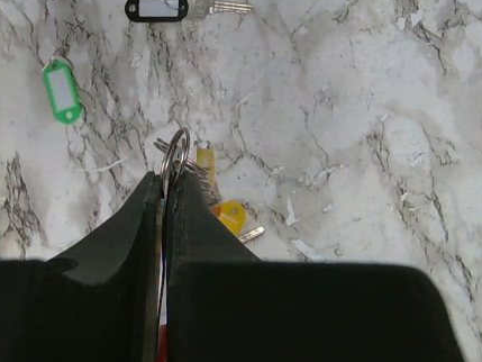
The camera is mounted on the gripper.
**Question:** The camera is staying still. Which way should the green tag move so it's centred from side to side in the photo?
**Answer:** Right.

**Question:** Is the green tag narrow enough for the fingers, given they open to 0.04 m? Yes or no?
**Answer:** Yes.

